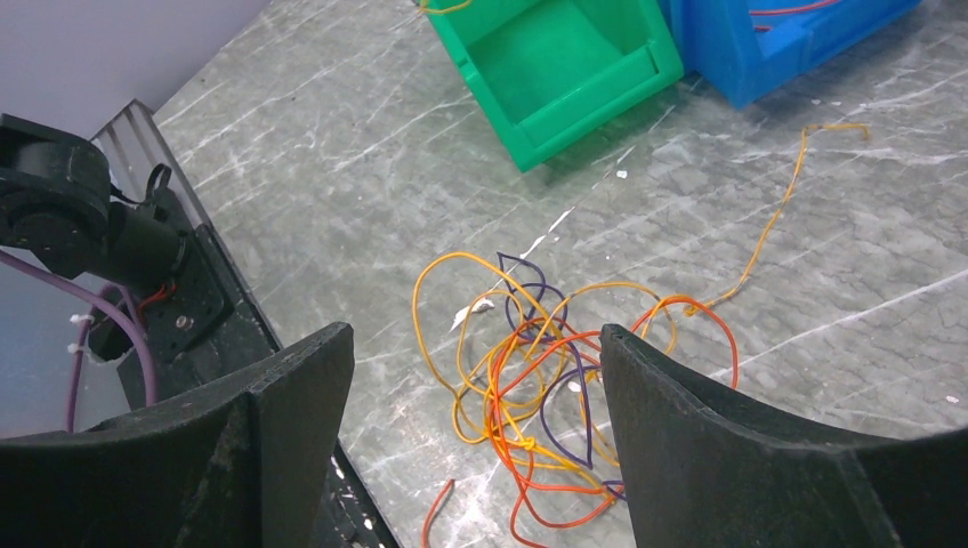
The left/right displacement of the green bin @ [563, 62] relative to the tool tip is 6 centimetres right.
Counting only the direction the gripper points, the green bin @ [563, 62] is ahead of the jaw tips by 29 centimetres.
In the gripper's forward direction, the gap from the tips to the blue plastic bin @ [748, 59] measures 17 centimetres.
